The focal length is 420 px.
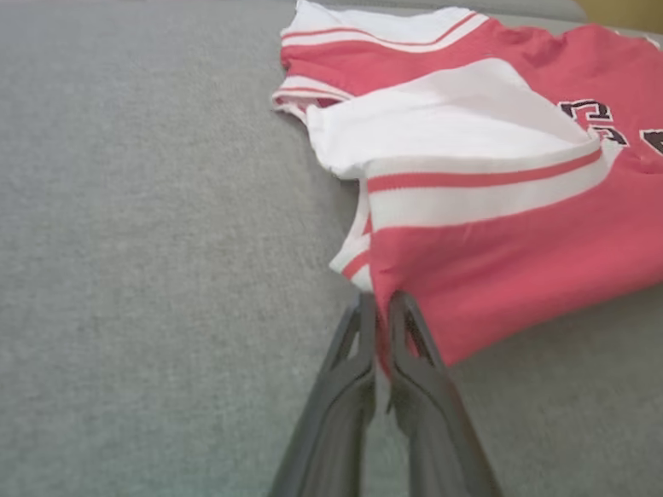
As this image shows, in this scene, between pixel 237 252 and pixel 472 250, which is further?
pixel 237 252

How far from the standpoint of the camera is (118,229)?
16.3 cm

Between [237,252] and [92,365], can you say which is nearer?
[92,365]

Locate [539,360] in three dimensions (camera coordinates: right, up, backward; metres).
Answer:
(0.074, -0.040, -0.139)

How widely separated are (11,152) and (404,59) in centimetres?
20.4

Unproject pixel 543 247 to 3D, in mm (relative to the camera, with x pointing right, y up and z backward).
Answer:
(71, 1, -134)

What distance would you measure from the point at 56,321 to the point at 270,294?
0.066 metres

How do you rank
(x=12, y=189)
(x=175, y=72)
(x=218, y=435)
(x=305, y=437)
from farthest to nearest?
(x=175, y=72) > (x=12, y=189) > (x=218, y=435) > (x=305, y=437)

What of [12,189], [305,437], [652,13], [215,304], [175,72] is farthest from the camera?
[652,13]

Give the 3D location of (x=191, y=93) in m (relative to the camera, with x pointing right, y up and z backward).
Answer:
(-0.072, 0.081, -0.229)

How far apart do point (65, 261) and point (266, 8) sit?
0.273 m

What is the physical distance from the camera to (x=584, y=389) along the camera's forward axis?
0.438 feet

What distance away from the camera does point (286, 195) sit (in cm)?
18.1

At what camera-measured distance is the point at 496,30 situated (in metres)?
0.290

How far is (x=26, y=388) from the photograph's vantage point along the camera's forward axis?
0.406 ft

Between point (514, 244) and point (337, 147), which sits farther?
point (337, 147)

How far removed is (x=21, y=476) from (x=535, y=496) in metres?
0.141

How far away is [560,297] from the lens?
0.127 meters

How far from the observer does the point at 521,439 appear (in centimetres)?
12.2

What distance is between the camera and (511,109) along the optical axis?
17.8cm

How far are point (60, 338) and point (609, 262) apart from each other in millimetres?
182

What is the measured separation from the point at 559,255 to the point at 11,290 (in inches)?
7.17

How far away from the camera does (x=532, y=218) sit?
5.20 inches
